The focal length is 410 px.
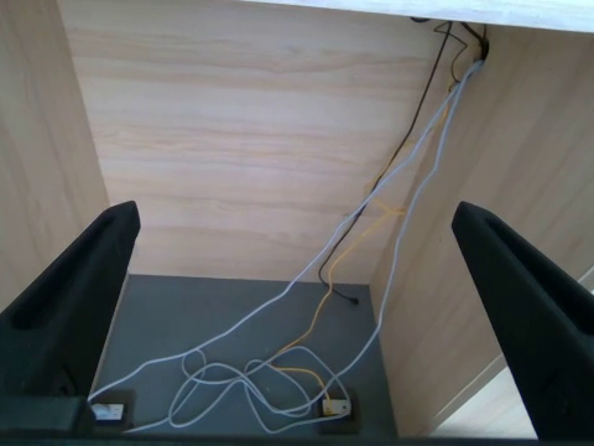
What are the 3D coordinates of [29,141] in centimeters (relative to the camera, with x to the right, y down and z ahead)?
(-41.9, -12.7, 63.1)

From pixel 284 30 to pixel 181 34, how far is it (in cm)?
18.4

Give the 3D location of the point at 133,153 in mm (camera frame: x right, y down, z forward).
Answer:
(-364, -154, 910)

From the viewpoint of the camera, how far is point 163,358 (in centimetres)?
104.7

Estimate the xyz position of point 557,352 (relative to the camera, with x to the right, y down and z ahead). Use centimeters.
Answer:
(5.4, 2.7, 9.0)

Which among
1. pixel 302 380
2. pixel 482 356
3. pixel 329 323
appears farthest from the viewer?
pixel 329 323

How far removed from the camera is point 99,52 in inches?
29.82

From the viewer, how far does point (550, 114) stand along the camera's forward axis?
61.1 centimetres

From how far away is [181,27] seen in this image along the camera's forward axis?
29.09 inches

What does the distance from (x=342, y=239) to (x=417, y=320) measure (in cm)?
28.7

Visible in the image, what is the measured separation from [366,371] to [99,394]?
0.681 meters

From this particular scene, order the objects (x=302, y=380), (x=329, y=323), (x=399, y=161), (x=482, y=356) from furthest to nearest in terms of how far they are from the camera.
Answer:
1. (x=329, y=323)
2. (x=302, y=380)
3. (x=399, y=161)
4. (x=482, y=356)

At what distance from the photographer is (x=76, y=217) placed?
80.8cm

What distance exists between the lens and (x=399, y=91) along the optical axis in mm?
850

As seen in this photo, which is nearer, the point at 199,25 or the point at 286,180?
the point at 199,25

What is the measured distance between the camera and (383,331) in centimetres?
114.5

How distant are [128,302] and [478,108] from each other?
38.20 inches

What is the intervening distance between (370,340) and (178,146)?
2.352ft

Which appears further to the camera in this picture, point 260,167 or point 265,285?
point 265,285

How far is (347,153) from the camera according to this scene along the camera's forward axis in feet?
3.100

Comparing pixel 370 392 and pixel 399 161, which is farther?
pixel 370 392

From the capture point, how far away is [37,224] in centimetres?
66.4

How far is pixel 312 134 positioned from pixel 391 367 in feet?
2.041
